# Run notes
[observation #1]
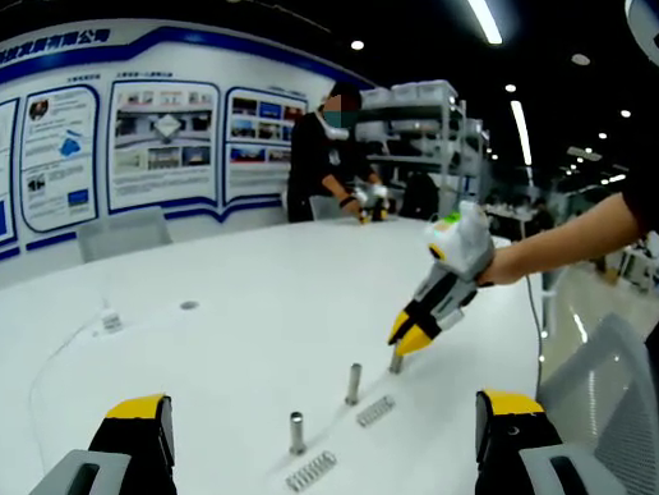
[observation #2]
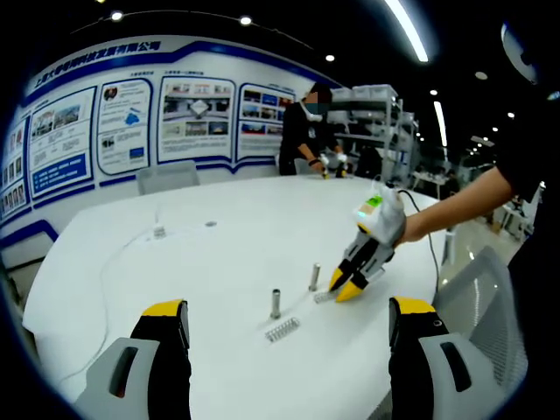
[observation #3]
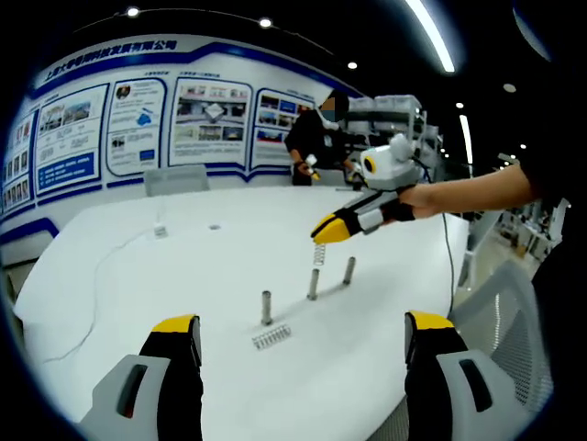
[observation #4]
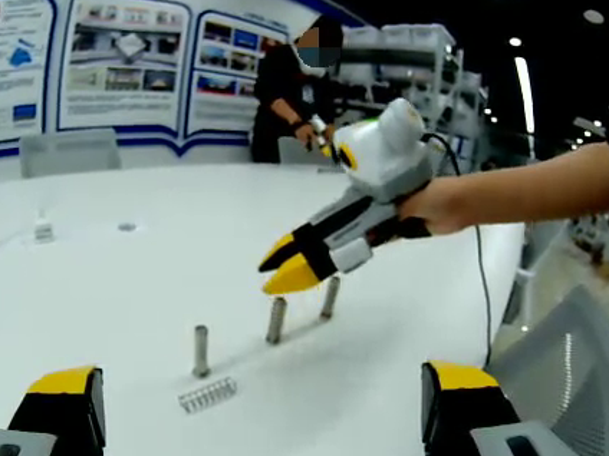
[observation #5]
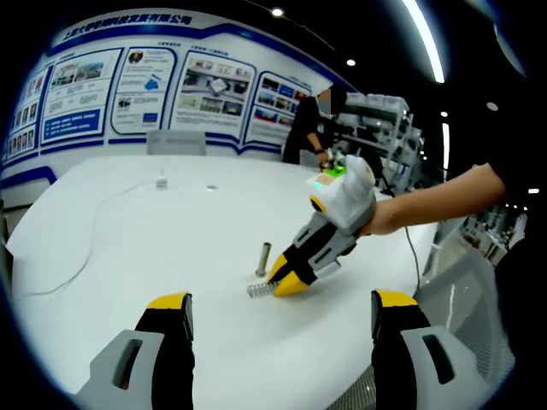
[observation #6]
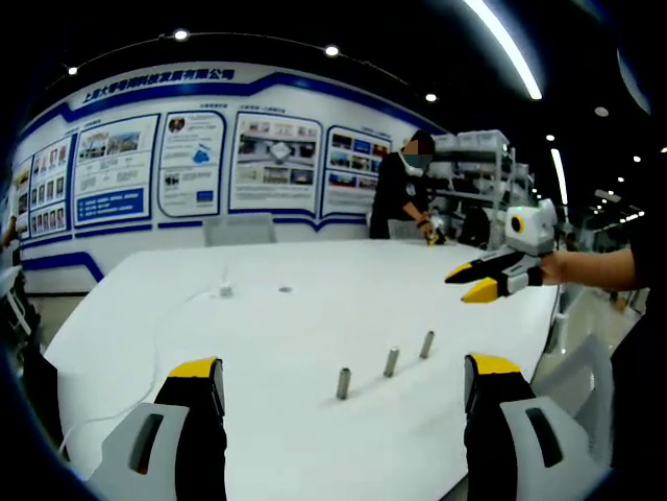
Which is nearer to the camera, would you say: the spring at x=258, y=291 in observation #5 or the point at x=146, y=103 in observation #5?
The spring at x=258, y=291 in observation #5

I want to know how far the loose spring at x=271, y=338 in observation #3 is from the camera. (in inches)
8.9 inches

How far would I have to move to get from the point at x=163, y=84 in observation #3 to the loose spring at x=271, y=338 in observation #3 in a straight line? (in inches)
93.9 inches

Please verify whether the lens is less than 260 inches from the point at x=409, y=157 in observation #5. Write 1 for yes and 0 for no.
1

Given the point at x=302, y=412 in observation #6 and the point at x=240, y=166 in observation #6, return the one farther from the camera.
The point at x=240, y=166 in observation #6

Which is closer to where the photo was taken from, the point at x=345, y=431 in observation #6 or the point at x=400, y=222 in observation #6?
The point at x=345, y=431 in observation #6

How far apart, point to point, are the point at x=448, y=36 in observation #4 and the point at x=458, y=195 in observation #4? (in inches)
105.4 inches

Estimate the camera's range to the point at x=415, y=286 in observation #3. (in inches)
14.3 inches

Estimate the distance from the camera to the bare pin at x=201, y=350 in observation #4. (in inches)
9.5 inches

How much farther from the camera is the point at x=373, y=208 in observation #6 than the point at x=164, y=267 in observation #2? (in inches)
53.9 inches

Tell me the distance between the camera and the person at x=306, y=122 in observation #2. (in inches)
57.8 inches

